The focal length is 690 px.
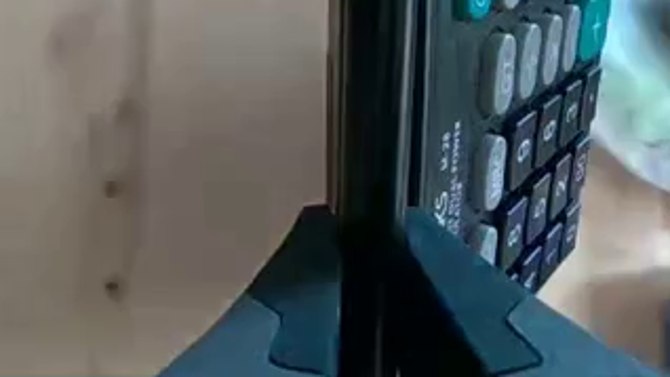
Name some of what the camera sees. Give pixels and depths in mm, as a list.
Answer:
- calculator (506, 81): 126 mm

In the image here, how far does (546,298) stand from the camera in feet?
0.851

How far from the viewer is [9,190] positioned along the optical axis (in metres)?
0.171

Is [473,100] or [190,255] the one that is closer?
[473,100]

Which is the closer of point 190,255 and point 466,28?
point 466,28

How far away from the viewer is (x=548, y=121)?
0.507 feet

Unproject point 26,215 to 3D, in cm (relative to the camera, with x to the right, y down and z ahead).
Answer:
(-7.9, 0.7, 17.2)

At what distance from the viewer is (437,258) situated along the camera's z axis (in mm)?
86

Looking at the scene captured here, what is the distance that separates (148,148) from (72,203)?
0.99 inches

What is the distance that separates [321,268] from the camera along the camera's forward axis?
8.2 centimetres

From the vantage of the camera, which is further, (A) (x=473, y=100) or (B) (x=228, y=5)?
(B) (x=228, y=5)

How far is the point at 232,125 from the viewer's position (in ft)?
0.661

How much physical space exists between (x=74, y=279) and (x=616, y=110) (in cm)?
21.6

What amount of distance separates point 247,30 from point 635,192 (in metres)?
0.180

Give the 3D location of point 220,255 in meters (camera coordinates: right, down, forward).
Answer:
(-0.033, 0.019, 0.198)

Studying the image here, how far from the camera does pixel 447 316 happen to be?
71 millimetres

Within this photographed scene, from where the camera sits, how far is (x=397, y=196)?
91 mm

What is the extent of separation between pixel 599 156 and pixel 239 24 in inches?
6.30
